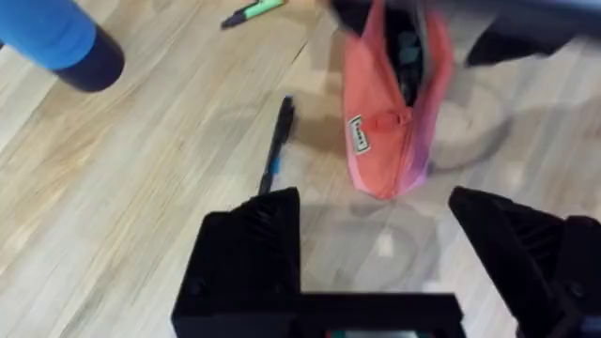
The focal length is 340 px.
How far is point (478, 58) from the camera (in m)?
0.270
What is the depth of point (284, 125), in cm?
38.0
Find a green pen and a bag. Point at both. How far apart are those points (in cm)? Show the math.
Green pen: pixel (230, 22), depth ≈ 40.9 cm
Bag: pixel (378, 118), depth ≈ 31.7 cm
Gap in the image plane ≈ 20.3 cm
Depth gap = 40.9 - 31.7 = 9.2 cm
Straight-line distance = sqrt(gap in the image plane^2 + depth gap^2) = sqrt(20.3^2 + 9.2^2) = 22.3 cm
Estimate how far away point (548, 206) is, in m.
0.363
